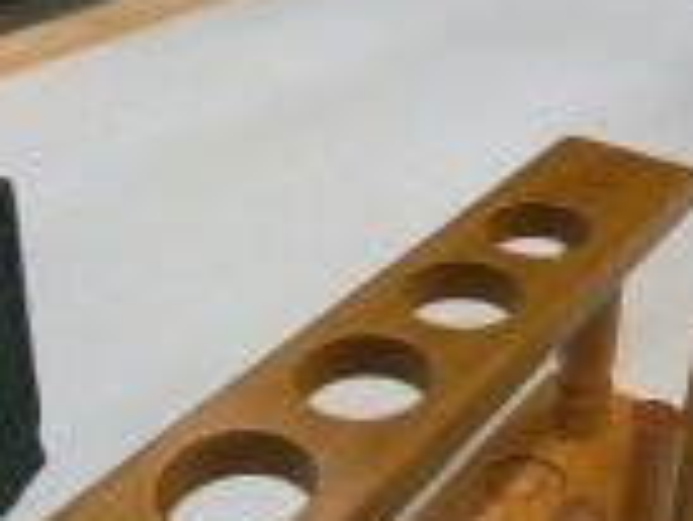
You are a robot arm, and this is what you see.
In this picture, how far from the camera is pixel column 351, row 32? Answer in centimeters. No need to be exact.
58cm.
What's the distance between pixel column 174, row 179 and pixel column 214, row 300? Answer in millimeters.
91mm.
